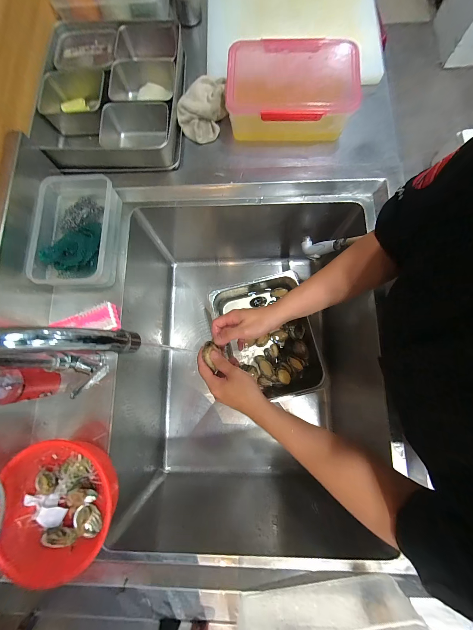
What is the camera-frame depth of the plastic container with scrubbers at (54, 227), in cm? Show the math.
Edge pixels: (73, 175), (73, 286)
Real size across the line of sight: about 22.3 cm
Size in pixels = 286 - 175 = 111 px
Focal length: about 240 px
Distance from the camera = focal length * real size / size in pixels = 240 * 22.3 / 111 = 48.2 cm
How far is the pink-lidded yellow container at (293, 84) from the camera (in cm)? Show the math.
Edge pixels: (225, 90), (362, 90)
Real size across the line of sight: about 28.6 cm
Size in pixels = 362 - 225 = 137 px
Distance from the camera = focal length * real size / size in pixels = 240 * 28.6 / 137 = 50.1 cm
